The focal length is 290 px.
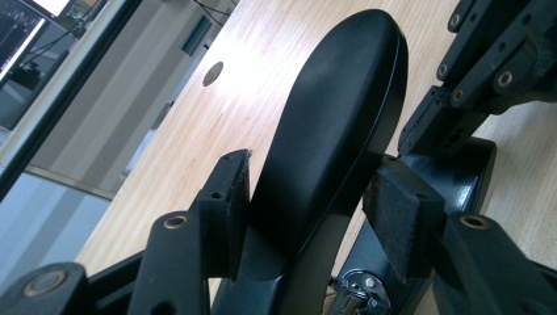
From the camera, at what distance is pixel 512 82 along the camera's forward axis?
0.10 meters

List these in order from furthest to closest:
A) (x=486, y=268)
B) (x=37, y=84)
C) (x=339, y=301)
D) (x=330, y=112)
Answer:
(x=37, y=84) → (x=339, y=301) → (x=330, y=112) → (x=486, y=268)

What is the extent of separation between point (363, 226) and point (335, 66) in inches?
4.77

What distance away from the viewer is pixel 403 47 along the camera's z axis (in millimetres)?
77

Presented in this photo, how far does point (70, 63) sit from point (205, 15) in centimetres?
69.3

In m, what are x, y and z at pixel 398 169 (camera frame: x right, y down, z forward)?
(0.036, 0.004, 0.085)

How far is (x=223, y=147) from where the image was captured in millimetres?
343

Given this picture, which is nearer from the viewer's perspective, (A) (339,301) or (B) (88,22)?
(A) (339,301)

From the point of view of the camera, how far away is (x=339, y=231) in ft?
0.28

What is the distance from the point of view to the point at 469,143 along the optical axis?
0.16m

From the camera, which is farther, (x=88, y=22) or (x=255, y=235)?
(x=88, y=22)

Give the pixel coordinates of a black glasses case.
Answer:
(329, 124)

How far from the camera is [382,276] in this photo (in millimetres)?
154

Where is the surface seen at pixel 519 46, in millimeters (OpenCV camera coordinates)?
(79, -37, 93)

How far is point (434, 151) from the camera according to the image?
14.7cm

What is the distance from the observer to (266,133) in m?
0.30

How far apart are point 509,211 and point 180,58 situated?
5.169ft

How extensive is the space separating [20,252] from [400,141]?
5.005 feet
